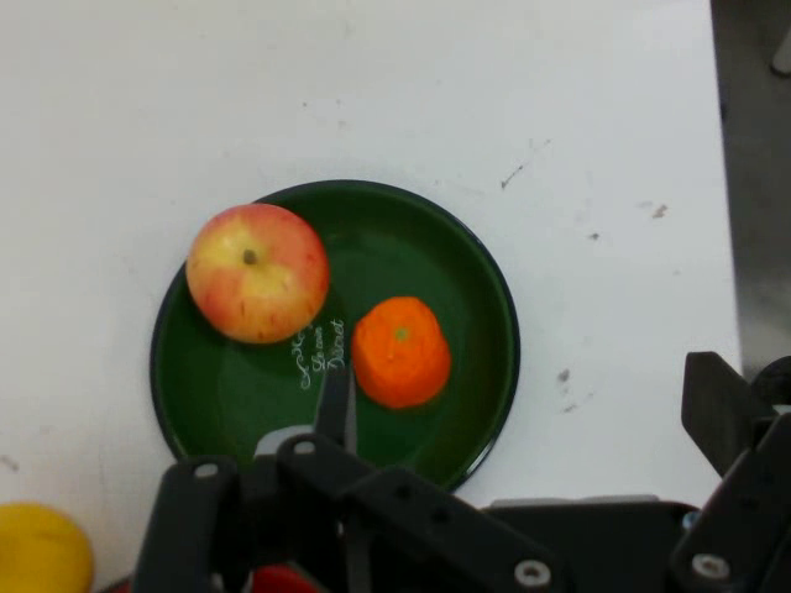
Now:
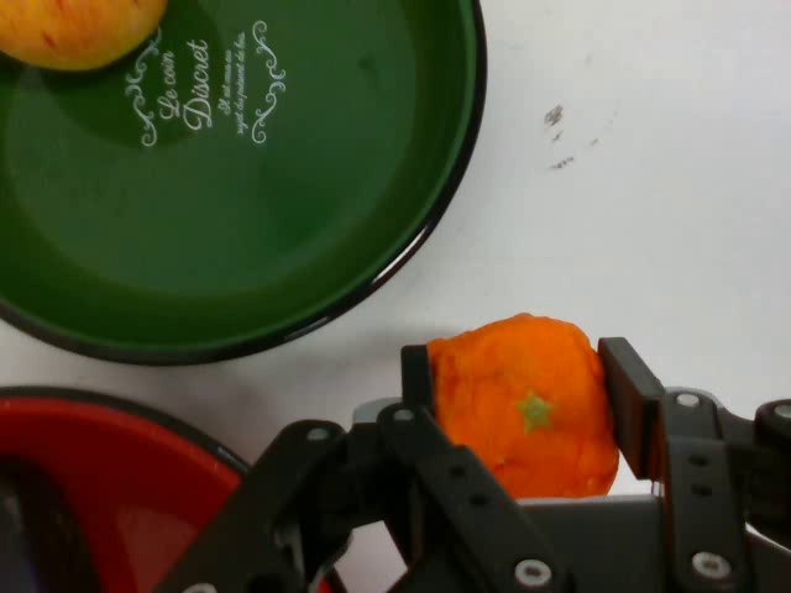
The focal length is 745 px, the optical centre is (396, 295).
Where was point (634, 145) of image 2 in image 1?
[616, 398]
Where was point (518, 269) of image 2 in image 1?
[542, 479]
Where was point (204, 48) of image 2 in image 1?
[341, 325]
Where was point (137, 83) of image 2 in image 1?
[299, 346]
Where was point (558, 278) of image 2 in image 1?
[567, 487]
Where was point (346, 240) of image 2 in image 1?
[431, 456]
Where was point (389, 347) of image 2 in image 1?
hidden
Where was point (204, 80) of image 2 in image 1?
[341, 346]
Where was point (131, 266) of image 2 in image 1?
hidden
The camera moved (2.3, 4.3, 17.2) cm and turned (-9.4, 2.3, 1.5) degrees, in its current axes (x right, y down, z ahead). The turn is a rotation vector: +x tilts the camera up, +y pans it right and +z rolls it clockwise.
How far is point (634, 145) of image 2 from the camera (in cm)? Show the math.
In image 1: (616, 398)
Lens distortion: small
With the camera's turn undone = (616, 398) rotated by (9.4, -2.3, -1.5) degrees = (583, 269)
Parallax in y = 269 - 145 = 124 px
Pixels from centre = 269 - 295 = -26 px
Depth = (focal length * move down - pixels from centre * move ahead) / parallax = (745 * 4.3 - (-26) * 17.2) / 124 = (3203.5 - (-447.2)) / 124 = 3650.7 / 124 = 29.4 cm
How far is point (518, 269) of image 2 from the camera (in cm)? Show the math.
In image 1: (542, 479)
Lens distortion: small
With the camera's turn undone = (542, 479) rotated by (9.4, -2.3, -1.5) degrees = (511, 349)
Parallax in y = 349 - 269 = 80 px
Pixels from centre = 349 - 295 = 54 px
Depth = (focal length * move down - pixels from centre * move ahead) / parallax = (745 * 4.3 - 54 * 17.2) / 80 = (3203.5 - 928.8) / 80 = 2274.7 / 80 = 28.4 cm
